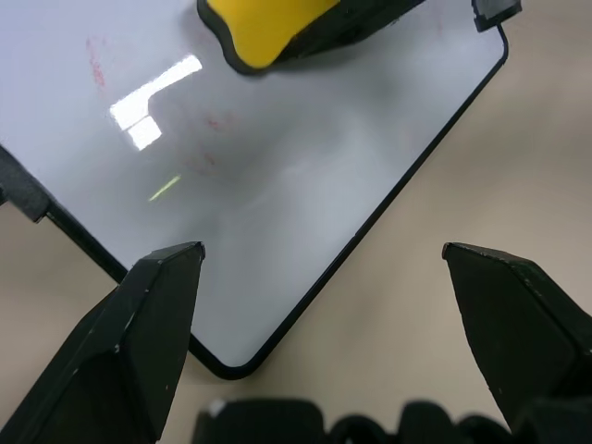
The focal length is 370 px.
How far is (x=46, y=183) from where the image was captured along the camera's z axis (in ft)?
0.374

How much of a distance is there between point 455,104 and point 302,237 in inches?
5.45

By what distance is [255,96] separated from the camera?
0.507ft

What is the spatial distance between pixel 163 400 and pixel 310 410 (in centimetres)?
3.3

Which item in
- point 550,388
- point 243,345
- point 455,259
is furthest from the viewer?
point 243,345

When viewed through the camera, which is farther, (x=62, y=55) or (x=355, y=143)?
(x=355, y=143)

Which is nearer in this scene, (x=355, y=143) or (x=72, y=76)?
(x=72, y=76)

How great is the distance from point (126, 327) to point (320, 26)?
12.6cm

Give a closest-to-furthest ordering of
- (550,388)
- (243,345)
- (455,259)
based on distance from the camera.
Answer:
(550,388) < (455,259) < (243,345)

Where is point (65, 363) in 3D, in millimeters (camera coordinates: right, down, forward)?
(-36, 22, 57)

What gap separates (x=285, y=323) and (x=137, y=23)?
0.129 metres

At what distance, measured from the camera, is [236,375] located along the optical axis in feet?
0.465

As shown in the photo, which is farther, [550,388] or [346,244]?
[346,244]

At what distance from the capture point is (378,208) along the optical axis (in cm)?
18.6

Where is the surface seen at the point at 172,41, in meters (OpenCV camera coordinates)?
(-0.047, -0.070, 0.137)

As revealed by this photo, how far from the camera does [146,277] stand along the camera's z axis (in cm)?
7.1

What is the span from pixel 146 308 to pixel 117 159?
0.079 m

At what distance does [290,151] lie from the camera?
0.163 m

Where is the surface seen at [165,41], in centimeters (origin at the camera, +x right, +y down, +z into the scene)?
(-4.9, -6.9, 13.6)

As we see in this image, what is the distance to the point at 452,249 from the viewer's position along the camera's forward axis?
10.2 centimetres

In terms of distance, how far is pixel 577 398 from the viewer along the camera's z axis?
0.061m

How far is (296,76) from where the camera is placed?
0.164 metres

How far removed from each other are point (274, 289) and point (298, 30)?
10.6 cm
